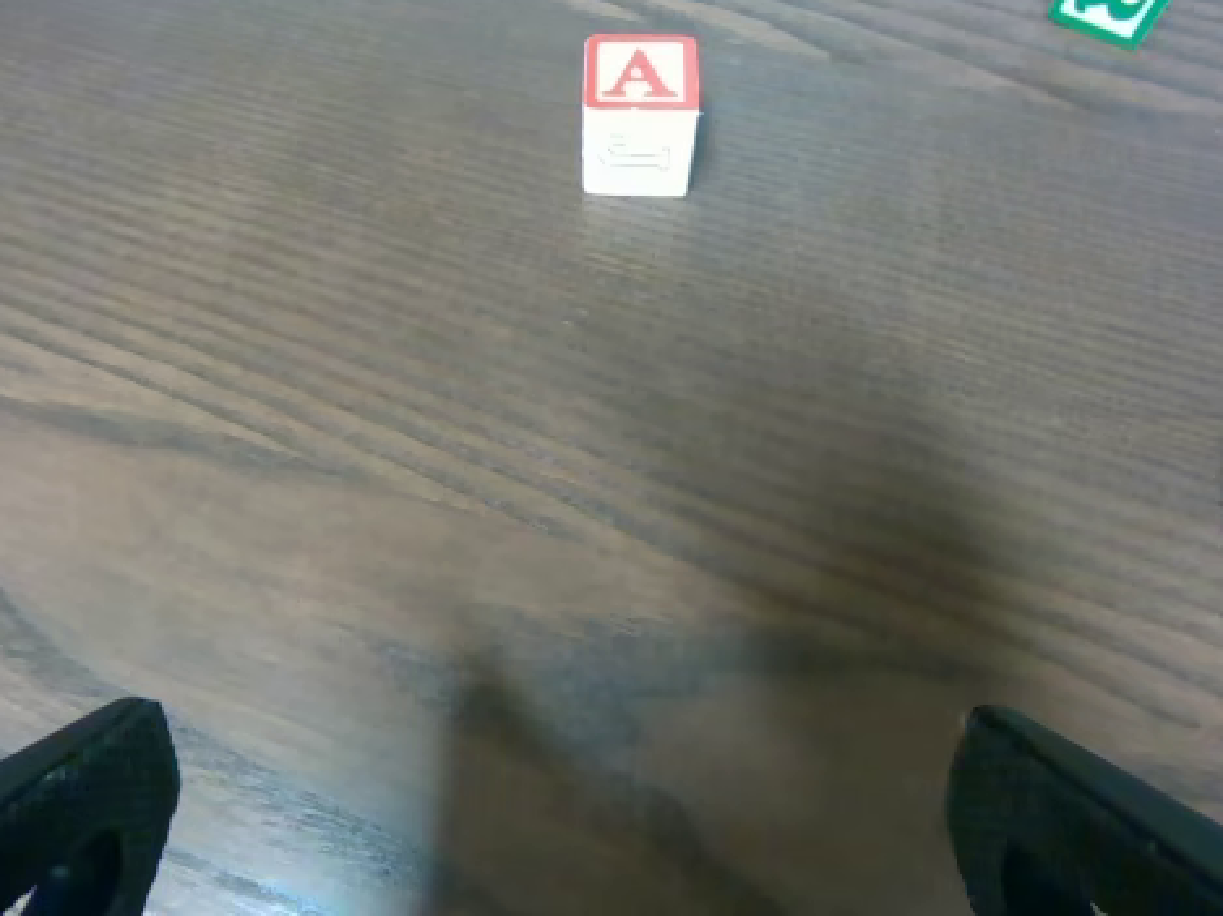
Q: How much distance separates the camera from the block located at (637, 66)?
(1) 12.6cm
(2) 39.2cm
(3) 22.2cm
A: 3
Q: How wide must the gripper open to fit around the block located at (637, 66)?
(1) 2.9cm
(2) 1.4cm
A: 1
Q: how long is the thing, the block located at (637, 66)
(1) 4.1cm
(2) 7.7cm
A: 1
